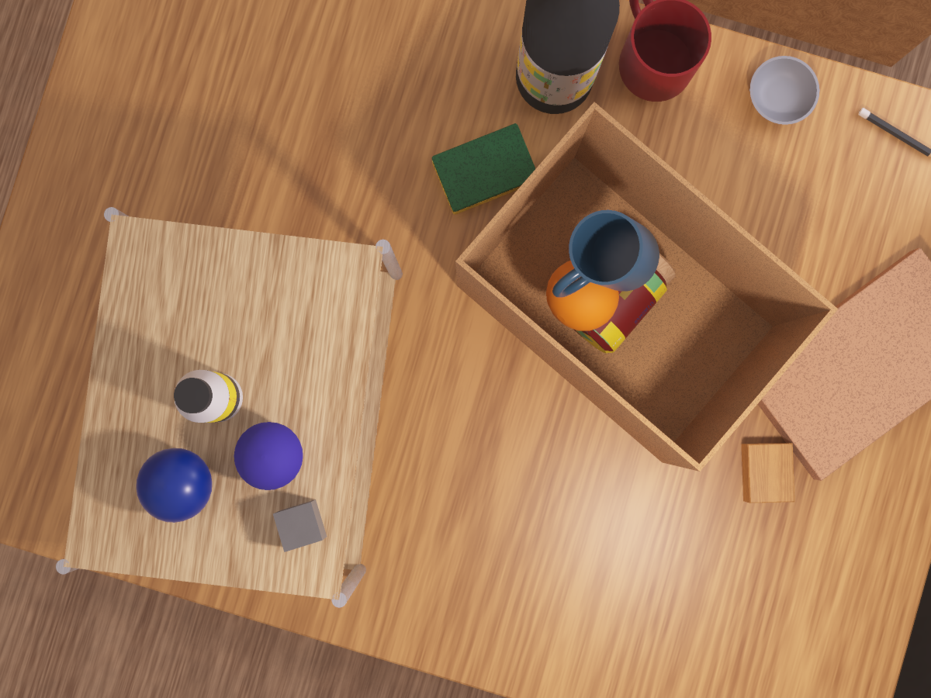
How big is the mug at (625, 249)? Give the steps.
Actual span ~ 8.6 cm
Endpoints: (570, 255), (658, 246)
Span in the image = sqrt((658 - 570)**2 + (255 - 246)**2) = 88 px
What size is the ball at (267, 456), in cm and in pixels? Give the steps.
Actual span ~ 6.0 cm
Endpoints: (234, 456), (302, 456)
Span in the image = 302 - 234 = 68 px
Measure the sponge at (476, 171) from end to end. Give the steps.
Actual span ~ 10.3 cm
Endpoints: (442, 185), (528, 151)
Span in the image = sqrt((528 - 442)**2 + (185 - 151)**2) = 92 px
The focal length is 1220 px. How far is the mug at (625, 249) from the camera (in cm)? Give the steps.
Depth = focal length * actual span / span in the image = 1220 * 8.6 / 88 = 119.2 cm
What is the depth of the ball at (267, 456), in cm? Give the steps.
Depth = focal length * actual span / span in the image = 1220 * 6.0 / 68 = 107.6 cm
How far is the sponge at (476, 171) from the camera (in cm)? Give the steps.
Depth = focal length * actual span / span in the image = 1220 * 10.3 / 92 = 136.6 cm
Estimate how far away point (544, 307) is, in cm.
136.2
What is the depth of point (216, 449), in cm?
113.6
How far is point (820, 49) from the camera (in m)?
2.188
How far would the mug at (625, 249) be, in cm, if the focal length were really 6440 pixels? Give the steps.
Depth = focal length * actual span / span in the image = 6440 * 8.6 / 88 = 629.4 cm
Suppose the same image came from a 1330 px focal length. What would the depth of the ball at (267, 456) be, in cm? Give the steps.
Depth = focal length * actual span / span in the image = 1330 * 6.0 / 68 = 117.4 cm
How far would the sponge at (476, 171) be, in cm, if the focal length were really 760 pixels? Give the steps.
Depth = focal length * actual span / span in the image = 760 * 10.3 / 92 = 85.1 cm
